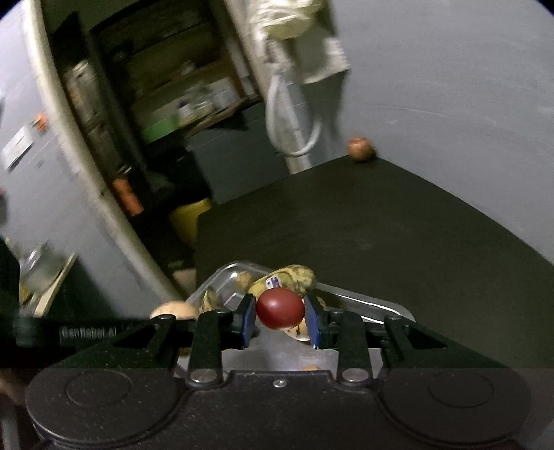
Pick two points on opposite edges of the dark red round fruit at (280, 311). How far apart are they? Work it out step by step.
Physical span: about 2.6 cm
Edge pixels: (280, 287), (280, 330)
Span in the image = 330 - 287 = 43 px
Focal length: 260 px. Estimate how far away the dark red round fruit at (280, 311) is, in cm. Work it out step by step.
Distance = focal length * physical span / span in the image = 260 * 2.6 / 43 = 15.7 cm
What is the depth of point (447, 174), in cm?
39.0
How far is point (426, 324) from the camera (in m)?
0.239
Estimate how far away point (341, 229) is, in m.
0.420
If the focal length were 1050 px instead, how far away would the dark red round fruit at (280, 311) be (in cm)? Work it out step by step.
Distance = focal length * physical span / span in the image = 1050 * 2.6 / 43 = 63.5 cm
